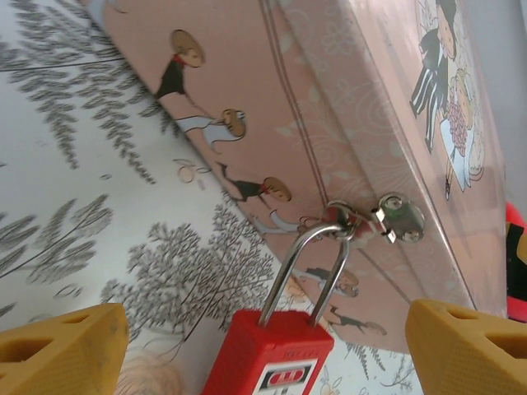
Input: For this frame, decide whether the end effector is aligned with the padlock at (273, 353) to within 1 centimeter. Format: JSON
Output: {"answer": false}
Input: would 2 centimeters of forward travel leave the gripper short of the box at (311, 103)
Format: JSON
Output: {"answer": true}
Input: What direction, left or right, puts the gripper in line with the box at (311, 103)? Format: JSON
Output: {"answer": "right"}
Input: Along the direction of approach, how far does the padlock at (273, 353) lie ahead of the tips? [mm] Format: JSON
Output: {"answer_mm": 6}
